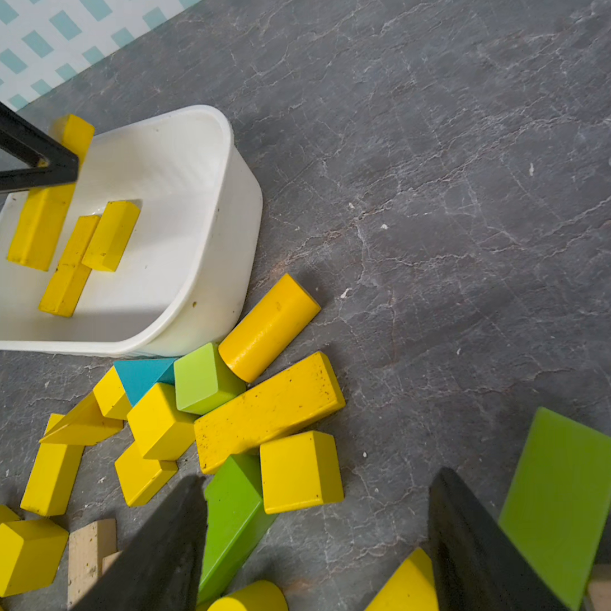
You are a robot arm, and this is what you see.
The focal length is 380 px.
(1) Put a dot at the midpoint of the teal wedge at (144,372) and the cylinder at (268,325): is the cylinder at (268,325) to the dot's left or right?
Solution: Right.
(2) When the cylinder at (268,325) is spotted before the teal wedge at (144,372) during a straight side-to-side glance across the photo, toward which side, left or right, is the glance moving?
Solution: Left.
